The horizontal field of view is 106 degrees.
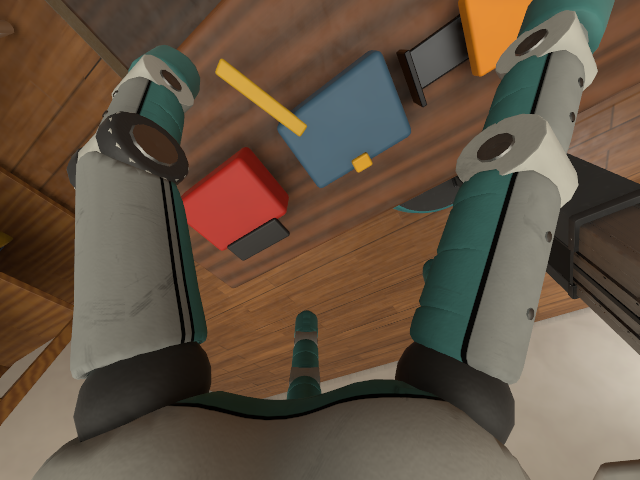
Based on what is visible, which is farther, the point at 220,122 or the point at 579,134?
the point at 579,134

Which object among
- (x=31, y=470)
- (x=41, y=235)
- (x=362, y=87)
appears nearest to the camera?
(x=362, y=87)

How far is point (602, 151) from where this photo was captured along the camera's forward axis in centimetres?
130.1

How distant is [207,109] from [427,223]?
4.870 feet

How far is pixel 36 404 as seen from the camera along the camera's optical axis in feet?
6.627

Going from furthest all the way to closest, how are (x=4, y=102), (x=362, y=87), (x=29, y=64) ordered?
(x=4, y=102) > (x=29, y=64) > (x=362, y=87)

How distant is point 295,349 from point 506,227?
0.152 m

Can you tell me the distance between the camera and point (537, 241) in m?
0.043

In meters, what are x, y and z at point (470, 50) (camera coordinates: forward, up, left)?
(0.339, 0.268, -0.213)

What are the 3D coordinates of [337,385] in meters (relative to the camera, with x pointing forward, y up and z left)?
(3.038, -1.841, -0.221)

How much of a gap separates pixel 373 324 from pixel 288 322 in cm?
82.2

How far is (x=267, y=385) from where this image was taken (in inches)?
127.10

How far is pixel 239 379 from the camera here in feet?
10.141

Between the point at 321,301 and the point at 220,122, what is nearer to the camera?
the point at 220,122

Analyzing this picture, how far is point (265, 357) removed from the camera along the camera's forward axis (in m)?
2.725

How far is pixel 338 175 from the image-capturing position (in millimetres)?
420

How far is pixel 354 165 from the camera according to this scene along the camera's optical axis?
0.403m

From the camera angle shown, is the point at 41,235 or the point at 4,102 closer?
the point at 4,102

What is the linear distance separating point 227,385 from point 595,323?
13.149 ft

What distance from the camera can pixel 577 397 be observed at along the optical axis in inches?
74.83

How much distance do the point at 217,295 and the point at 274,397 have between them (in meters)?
2.289

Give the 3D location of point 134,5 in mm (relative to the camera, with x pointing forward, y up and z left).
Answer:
(596, 582, 460)

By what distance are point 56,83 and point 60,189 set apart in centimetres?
61.1
